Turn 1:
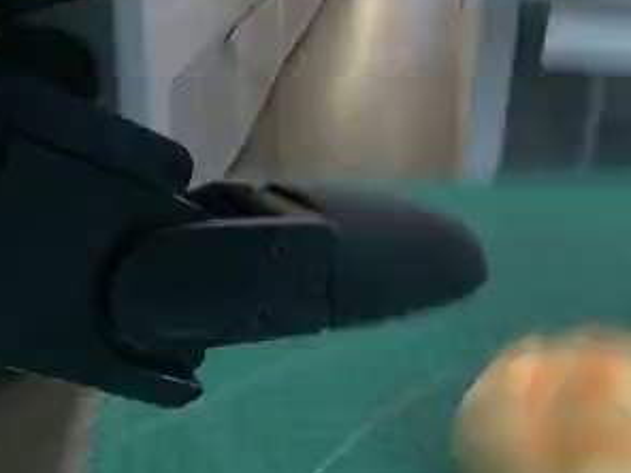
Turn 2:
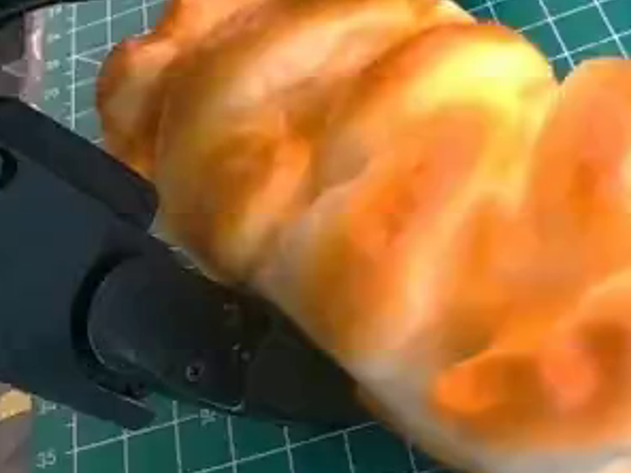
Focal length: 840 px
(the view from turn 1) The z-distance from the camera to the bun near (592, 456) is 249 mm.
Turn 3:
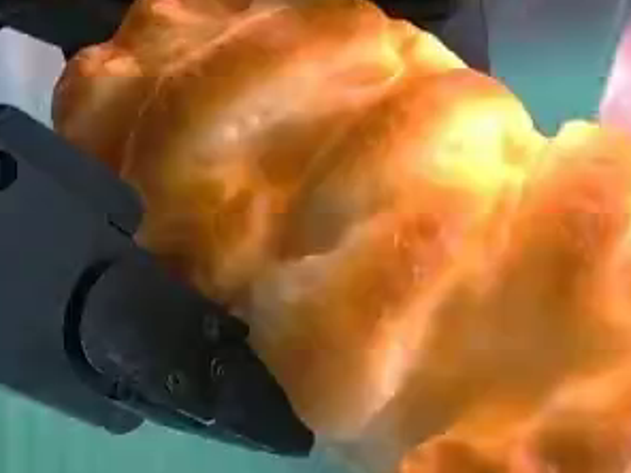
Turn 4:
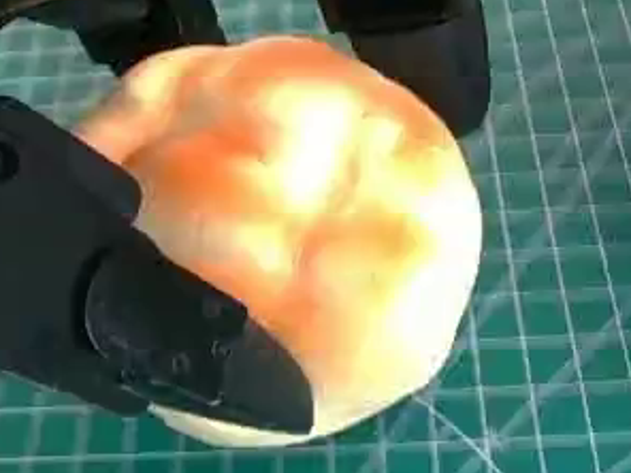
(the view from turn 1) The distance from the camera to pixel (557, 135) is 1168 mm.
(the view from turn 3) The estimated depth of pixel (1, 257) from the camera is 79 mm.
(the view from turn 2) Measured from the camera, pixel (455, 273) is 101 mm away.
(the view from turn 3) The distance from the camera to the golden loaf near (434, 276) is 94 mm.
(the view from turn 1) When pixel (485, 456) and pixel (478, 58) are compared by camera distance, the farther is pixel (478, 58).
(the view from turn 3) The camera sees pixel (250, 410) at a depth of 103 mm.
